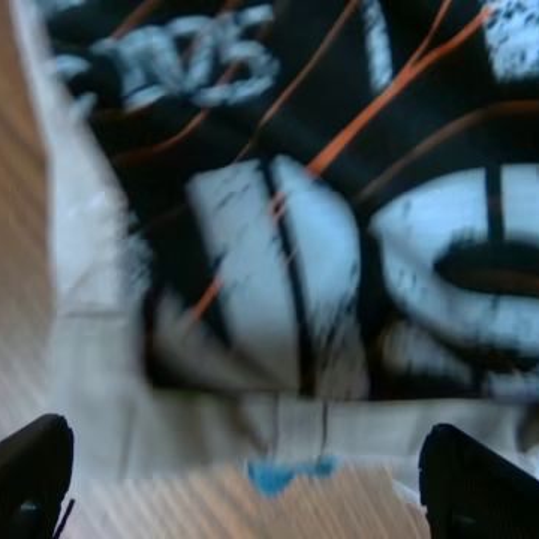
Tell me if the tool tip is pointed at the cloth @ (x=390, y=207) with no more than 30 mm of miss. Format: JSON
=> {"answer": false}
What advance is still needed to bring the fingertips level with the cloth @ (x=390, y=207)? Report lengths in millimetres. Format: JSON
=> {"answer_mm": 108}
